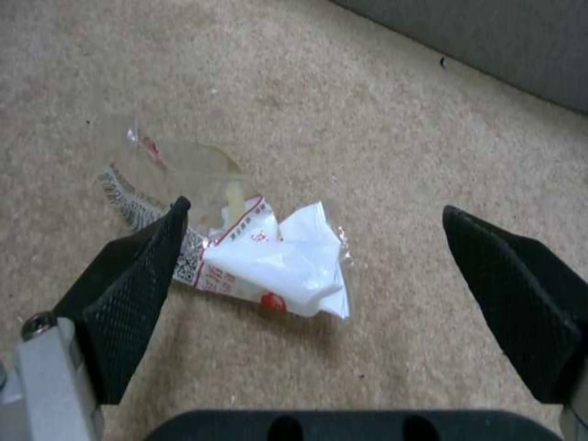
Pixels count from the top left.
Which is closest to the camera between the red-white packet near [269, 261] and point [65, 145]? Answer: the red-white packet near [269, 261]
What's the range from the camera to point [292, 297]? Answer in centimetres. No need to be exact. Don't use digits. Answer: thirteen centimetres
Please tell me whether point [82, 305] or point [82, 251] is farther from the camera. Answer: point [82, 251]
